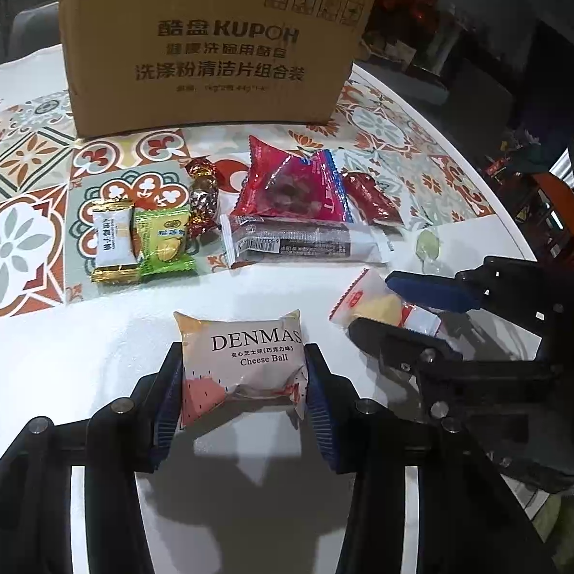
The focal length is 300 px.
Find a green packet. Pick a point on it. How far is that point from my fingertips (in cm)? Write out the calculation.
Where the fingertips would meet: pixel (243, 353), depth: about 13.1 cm
Green packet: pixel (160, 230), depth: about 14.9 cm
Forward = object depth - fingertip depth = 14.9 - 13.1 = 1.8 cm
Right of the fingertips: about -4.3 cm
Down from the fingertips: about -5.9 cm
Distance = sqrt(forward^2 + right^2 + down^2) = sqrt(1.8^2 + (-4.3)^2 + (-5.9)^2) = 7.5 cm
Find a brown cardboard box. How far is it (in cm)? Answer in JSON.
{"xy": [168, 39], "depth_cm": 14.5}
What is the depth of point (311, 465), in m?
0.113
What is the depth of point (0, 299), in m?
0.125
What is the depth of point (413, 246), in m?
0.191
